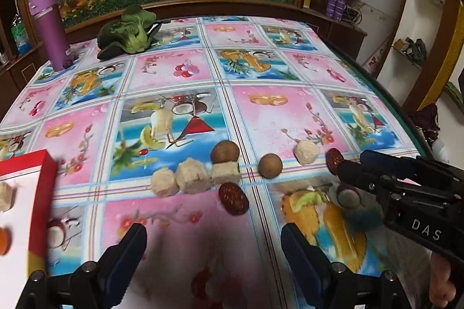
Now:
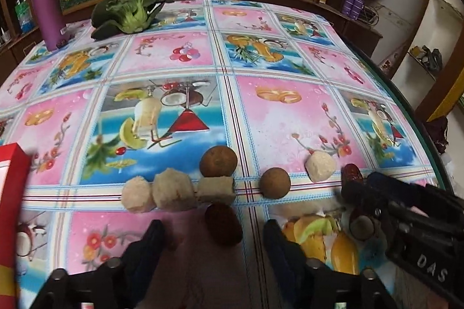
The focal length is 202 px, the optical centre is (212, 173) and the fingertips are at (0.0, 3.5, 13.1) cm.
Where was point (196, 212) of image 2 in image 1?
[211, 191]
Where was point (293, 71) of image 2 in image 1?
[280, 78]
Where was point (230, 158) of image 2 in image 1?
[235, 148]
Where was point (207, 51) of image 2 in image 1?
[204, 66]
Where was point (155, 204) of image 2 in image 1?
[179, 187]
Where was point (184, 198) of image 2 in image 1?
[203, 178]
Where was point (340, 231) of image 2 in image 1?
[329, 201]
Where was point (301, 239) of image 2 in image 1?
[296, 208]
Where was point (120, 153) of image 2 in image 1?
[143, 153]
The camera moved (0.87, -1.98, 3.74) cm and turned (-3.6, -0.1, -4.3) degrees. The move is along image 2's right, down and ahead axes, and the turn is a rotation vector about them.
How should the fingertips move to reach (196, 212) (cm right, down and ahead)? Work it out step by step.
Match in image 1: (211, 191)
Lens distortion: small
Corrected for the turn = (211, 191) rotated by (3.6, 0.1, 4.3) degrees = (210, 178)
Disparity in y = 178 - 212 = -34 px
Pixels from centre = 178 - 173 = 5 px
Depth = (focal length · move down - pixels from centre · move ahead) / disparity = (202 · (-1.98) - 5 · 3.74) / (-34) = (-399.96 - 18.7) / (-34) = -418.66 / (-34) = 12.3 cm
Right of the camera = (x - centre x) · depth / focal length = (196 - 212) · 12.3 / 202 = -1.0 cm
Down from the camera = (y - centre y) · depth / focal length = (212 - 173) · 12.3 / 202 = 2.4 cm
From the fingertips = (right, down, depth) - fingertips = (-1.0, 2.4, 12.3) - (0.0, 3.5, 13.1) = (-1.0, -1.1, -0.8) cm
Between the fingers? maybe
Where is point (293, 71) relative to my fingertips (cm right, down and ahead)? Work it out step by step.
Match in image 1: (280, 78)
Lens distortion: too large to triangulate
Depth ≈ 22.5 cm
Right of the camera ≈ 10.6 cm
Down from the camera ≈ -13.3 cm
From the fingertips = (right, down, depth) - fingertips = (10.6, -13.3, 22.5) - (0.0, 3.5, 13.1) = (10.6, -16.8, 9.4) cm
Between the fingers? no
